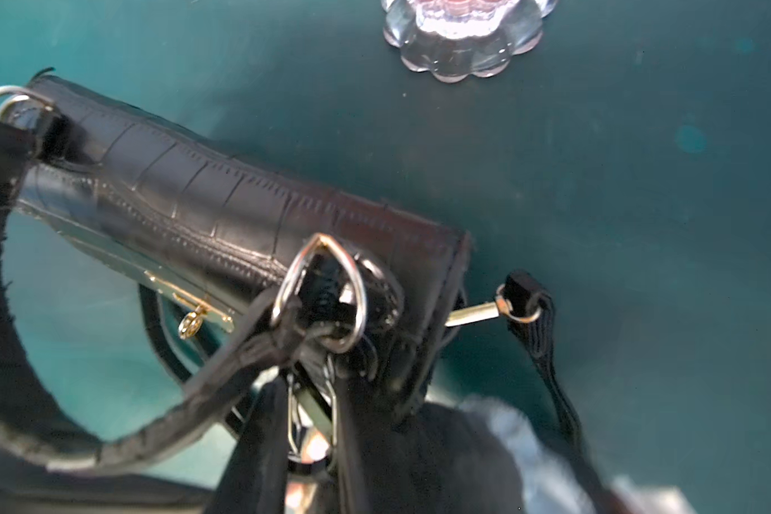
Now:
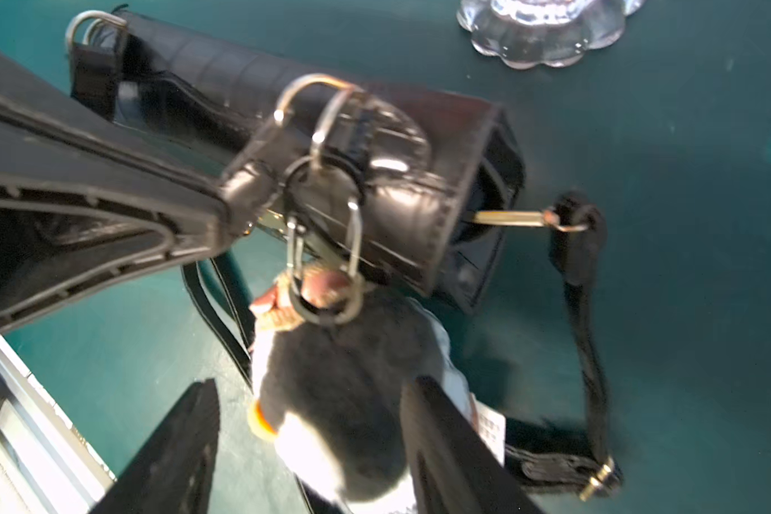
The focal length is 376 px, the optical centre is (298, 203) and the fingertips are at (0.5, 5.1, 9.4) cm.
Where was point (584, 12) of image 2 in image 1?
[505, 20]
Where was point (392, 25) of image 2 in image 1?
[320, 48]
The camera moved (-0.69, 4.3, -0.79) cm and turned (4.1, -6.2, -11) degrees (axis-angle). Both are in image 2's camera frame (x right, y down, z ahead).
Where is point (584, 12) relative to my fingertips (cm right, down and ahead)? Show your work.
Match in image 1: (505, 20)
Lens distortion: small
Without the rotation = (505, 20) rotated by (-4.1, 6.2, 11) degrees = (585, 88)
Parallax in y = 88 - 12 = 76 px
Pixels from centre = 88 - 203 = -115 px
Depth = (focal length * move down - pixels from centre * move ahead) / parallax = (376 * 4.3 - (-115) * (-0.79)) / 76 = (1616.8 - 90.85) / 76 = 1525.95 / 76 = 20.1 cm
Right of the camera ≈ 15.3 cm
Down from the camera ≈ -9.6 cm
Offset = (right, down, depth) - fingertips = (15.3, -9.6, 20.1) - (0.5, 5.1, 9.4) = (14.8, -14.7, 10.7) cm
Would the fingertips close on that exact spot? no
